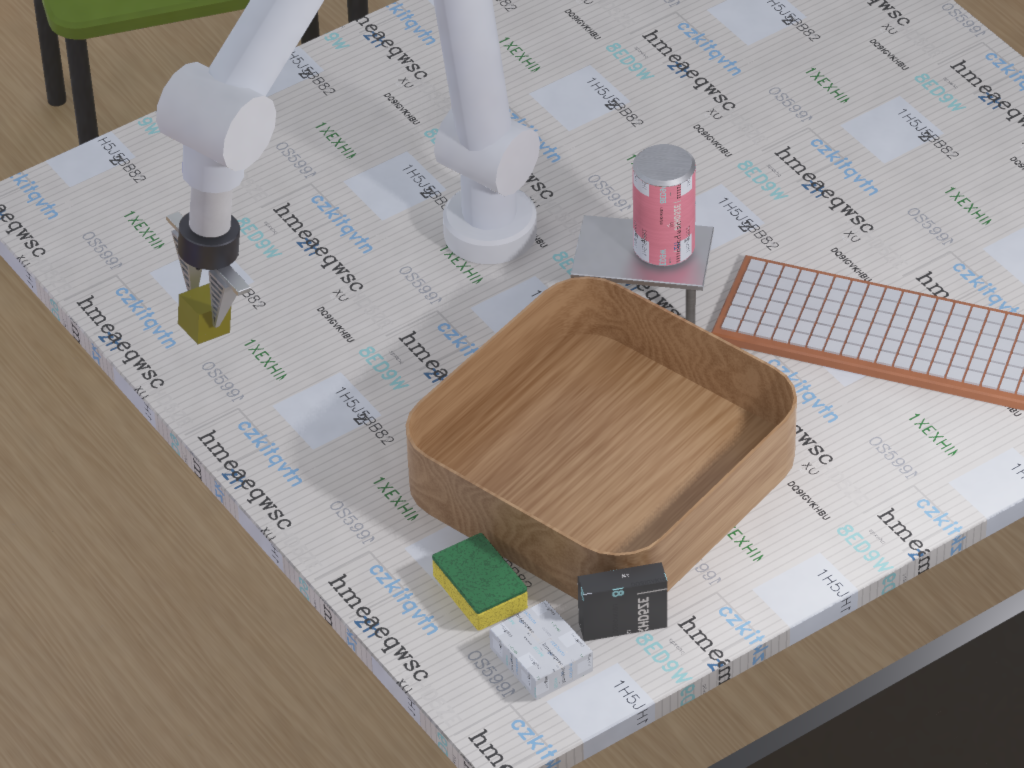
* **the keyboard at (876,331) camera range:** 4.3 m
* **the block at (200,315) depth:** 4.0 m
* **est. distance the keyboard at (876,331) to the box at (541,650):** 0.6 m
* **the spot at (313,6) depth value:** 3.9 m
